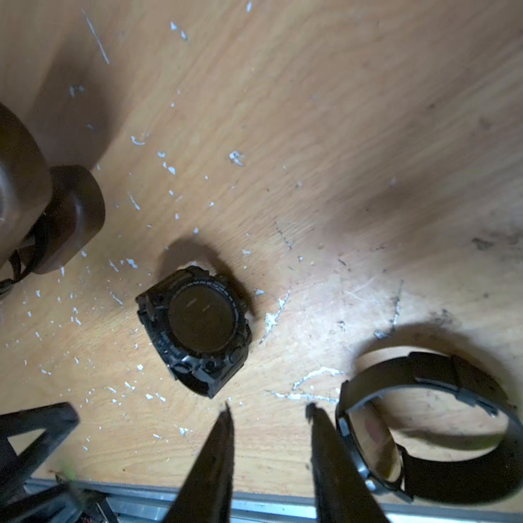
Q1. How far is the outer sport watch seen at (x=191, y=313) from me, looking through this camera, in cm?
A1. About 15.3 cm.

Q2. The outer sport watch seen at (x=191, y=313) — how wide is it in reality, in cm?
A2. Around 5.2 cm, I'd say.

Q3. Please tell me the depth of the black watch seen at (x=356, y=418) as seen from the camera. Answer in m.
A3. Its depth is about 0.134 m.

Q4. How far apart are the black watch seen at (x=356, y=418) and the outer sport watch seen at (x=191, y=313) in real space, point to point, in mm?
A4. Roughly 93 mm.

